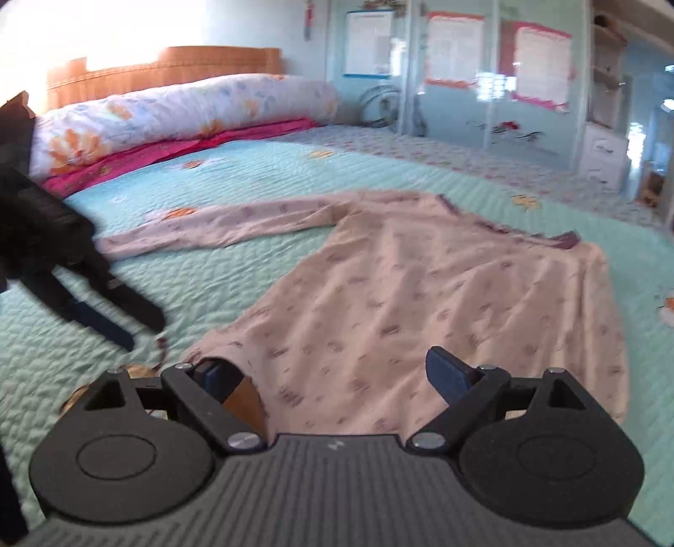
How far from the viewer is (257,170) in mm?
763

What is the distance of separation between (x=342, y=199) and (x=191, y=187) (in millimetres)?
374

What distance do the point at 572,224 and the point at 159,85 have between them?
1.605 meters

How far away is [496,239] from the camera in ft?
1.353

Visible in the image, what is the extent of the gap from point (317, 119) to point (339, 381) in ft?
5.101

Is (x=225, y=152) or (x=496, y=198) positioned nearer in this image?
(x=496, y=198)

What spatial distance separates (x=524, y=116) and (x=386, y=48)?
3.749ft

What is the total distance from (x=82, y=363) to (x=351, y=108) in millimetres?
2569

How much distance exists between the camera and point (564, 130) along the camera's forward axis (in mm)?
1538

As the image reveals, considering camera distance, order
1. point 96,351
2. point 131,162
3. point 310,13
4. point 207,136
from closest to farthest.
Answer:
point 96,351 → point 131,162 → point 207,136 → point 310,13

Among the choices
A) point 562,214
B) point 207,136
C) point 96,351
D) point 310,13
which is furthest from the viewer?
point 310,13

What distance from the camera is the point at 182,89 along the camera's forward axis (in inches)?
34.72

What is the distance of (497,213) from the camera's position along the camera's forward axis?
55.7 centimetres

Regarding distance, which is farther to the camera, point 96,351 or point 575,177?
point 575,177

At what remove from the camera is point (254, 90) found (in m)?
1.116

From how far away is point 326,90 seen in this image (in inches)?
58.87

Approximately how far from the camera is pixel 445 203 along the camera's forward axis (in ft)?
1.685

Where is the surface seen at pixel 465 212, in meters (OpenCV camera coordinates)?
(0.216, -0.109, 0.503)

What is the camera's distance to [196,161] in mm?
857

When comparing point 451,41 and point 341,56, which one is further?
point 341,56

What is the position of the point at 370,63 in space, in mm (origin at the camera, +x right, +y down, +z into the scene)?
(239, -1663, 2044)

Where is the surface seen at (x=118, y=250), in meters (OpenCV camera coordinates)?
(-0.321, -0.037, 0.373)

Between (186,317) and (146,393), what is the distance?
225 millimetres
